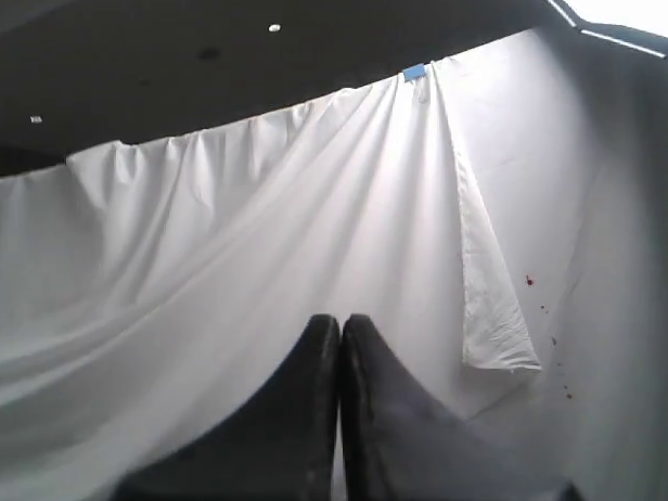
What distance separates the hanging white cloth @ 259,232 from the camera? 50.8 in.
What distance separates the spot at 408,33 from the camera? 118.1 in.
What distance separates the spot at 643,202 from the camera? 43.8 in.
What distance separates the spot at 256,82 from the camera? 137.9 in.
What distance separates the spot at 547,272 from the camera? 45.7 in.
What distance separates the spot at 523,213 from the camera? 46.3 in.
